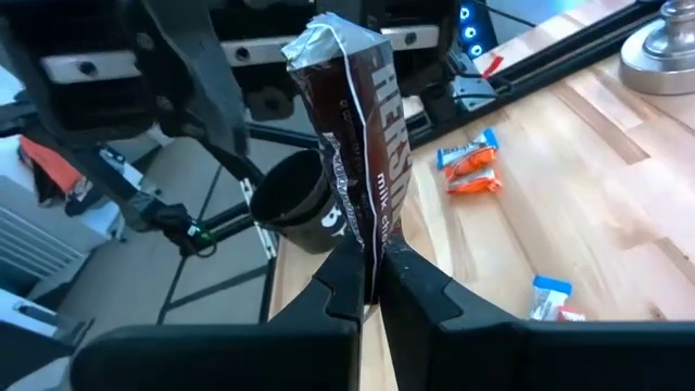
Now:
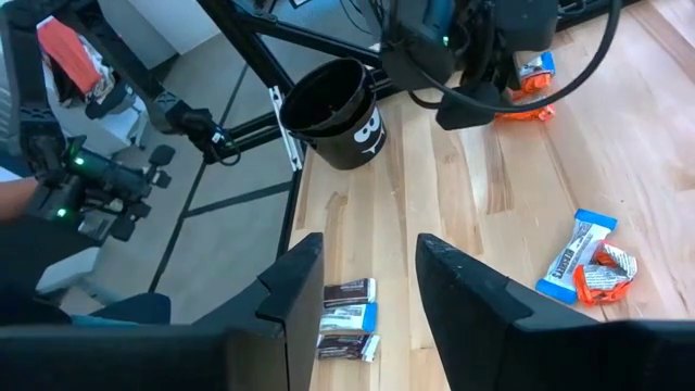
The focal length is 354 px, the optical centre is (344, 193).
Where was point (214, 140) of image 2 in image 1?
[190, 233]
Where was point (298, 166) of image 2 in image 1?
[272, 254]
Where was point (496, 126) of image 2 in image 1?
[453, 200]
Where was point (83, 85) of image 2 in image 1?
[64, 184]
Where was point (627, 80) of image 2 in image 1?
[560, 150]
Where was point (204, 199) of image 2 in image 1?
[185, 290]
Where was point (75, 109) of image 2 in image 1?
[55, 208]
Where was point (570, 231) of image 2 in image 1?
[531, 300]
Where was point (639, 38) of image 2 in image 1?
[562, 113]
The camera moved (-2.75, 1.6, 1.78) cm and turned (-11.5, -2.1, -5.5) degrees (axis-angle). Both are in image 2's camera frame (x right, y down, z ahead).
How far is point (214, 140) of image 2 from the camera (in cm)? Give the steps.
Match in image 1: (190, 233)
Lens distortion: small
With the camera's turn undone = (190, 233) rotated by (11.5, 2.1, 5.5) degrees = (205, 148)
Parallax in x = 205 - 214 = -9 px, too small to triangulate
Estimated depth ~ 75.8 cm
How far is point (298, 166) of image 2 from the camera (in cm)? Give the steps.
Match in image 1: (272, 254)
Lens distortion: small
With the camera's turn undone = (272, 254) rotated by (11.5, 2.1, 5.5) degrees = (284, 176)
Parallax in x = 284 - 298 = -14 px
Pixels from centre = 284 - 344 = -60 px
Depth = (focal length * move right - pixels from centre * move ahead) / parallax = (354 * (-2.75) - (-60) * 1.78) / (-14) = (-973.5 - (-106.8)) / (-14) = -866.7 / (-14) = 61.9 cm
